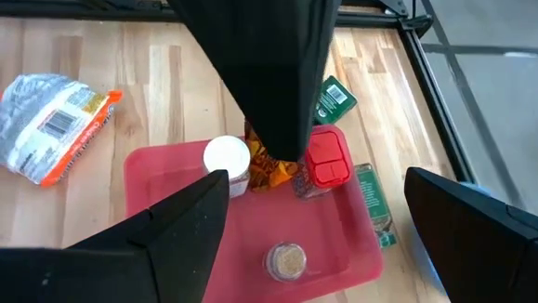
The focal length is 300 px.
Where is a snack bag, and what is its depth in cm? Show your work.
Pixel: (54, 112)
Opposite edges: (15, 172), (71, 80)
Size in pixels = sqrt((71 - 15)**2 + (172 - 80)**2) = 108 px
Actual size ~ 11.5 cm
Distance = focal length * actual size / size in pixels = 300 * 11.5 / 108 = 31.9 cm
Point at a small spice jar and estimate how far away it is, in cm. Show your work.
Pixel: (226, 155)
Opposite edges: (204, 166), (248, 166)
Size in pixels = 248 - 204 = 44 px
Actual size ~ 4.0 cm
Distance = focal length * actual size / size in pixels = 300 * 4.0 / 44 = 27.3 cm
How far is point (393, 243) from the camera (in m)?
0.371
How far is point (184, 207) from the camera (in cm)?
7.5
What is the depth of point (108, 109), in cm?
36.5
